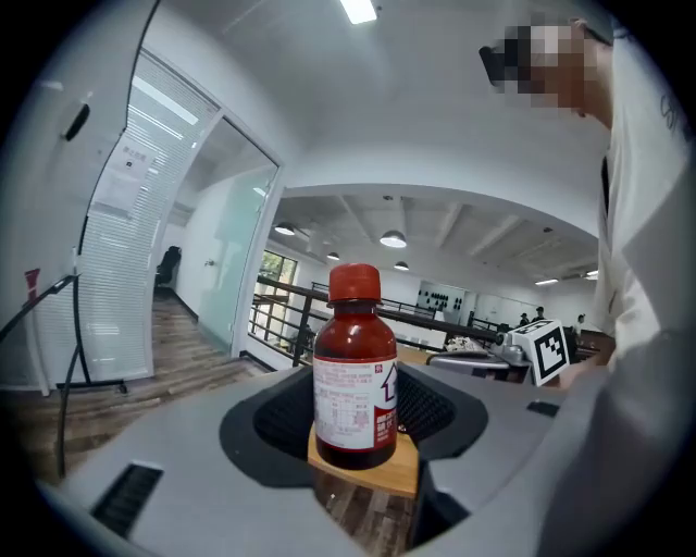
Say how much deeper the point at (431, 275) sits than the point at (357, 380).
About 20.1 feet

I need to know if the point at (493, 247) is closer than 10 feet to the camera. Yes or no?
No

Is the point at (443, 257) located more distant from the camera compared to the bottle at (356, 371)? Yes or no?
Yes

